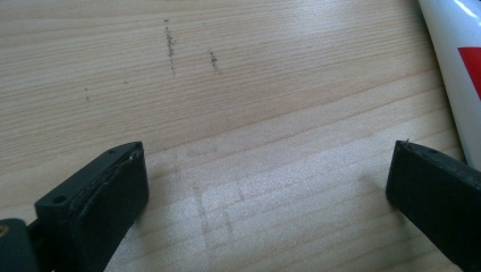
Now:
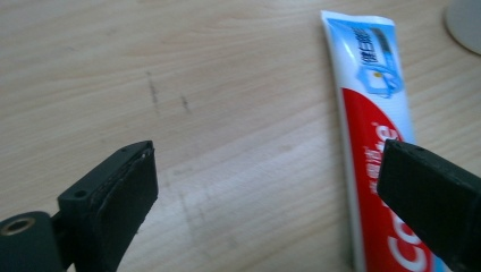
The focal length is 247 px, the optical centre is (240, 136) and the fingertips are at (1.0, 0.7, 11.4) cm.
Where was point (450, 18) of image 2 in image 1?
out of view
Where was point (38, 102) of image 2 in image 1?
[5, 42]
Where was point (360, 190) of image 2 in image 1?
out of view
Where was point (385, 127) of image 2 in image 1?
out of view
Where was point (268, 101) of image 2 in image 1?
[334, 68]
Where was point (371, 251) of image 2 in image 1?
out of view
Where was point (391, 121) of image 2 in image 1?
out of view
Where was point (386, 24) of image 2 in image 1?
out of view
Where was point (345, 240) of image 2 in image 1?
out of view
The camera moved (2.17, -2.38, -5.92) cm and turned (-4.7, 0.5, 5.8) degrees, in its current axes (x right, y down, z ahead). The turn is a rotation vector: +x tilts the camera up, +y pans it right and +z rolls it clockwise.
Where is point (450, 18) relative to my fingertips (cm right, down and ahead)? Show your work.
Match in image 1: out of view, so can't triangulate
Depth ≈ 19.0 cm
Right of the camera = (x − centre x) × depth ÷ focal length = (450 − 240) × 19.0 ÷ 247 = 16.2 cm
Down from the camera = (y − centre y) × depth ÷ focal length = (18 − 136) × 19.0 ÷ 247 = -9.1 cm
From the fingertips = (right, down, depth) − fingertips = (16.2, -9.1, 19.0) − (1.0, 0.7, 11.4) = (15.2, -9.8, 7.6) cm
Between the fingers? no
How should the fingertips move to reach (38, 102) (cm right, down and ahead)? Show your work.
Match in image 1: (5, 42)
Lens distortion: small
With the camera's turn undone = (5, 42) rotated by (4.7, -0.5, -5.8) degrees = (-16, 43)
Parallax in y = 43 − 102 = -59 px
Pixels from centre = 43 − 136 = -93 px
Depth = (focal length × move down − pixels from centre × move ahead) ÷ parallax = (247 × (-2.38) − (-93) × (-5.92)) ÷ (-59) = (-587.86 − 550.56) ÷ (-59) = -1138.42 ÷ (-59) = 19.3 cm
Right of the camera ≈ -16.0 cm
Down from the camera ≈ -2.7 cm
From the fingertips = (right, down, depth) − fingertips = (-16.0, -2.7, 19.3) − (1.0, 0.7, 11.4) = (-17.0, -3.4, 7.9) cm
Between the fingers? no
